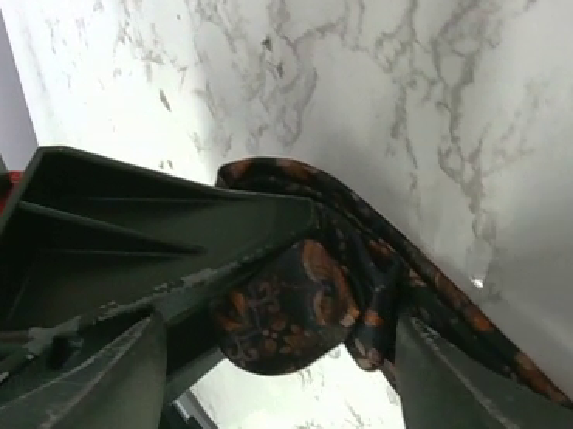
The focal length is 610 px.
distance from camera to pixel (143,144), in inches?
12.6 in or so.
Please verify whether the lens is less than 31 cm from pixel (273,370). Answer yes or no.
yes
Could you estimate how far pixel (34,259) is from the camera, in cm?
16.1 cm.
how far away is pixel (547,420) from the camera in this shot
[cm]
About 8.0 cm.
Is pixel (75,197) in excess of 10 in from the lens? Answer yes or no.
no
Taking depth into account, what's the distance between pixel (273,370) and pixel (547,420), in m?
Around 0.095 m, point to point.
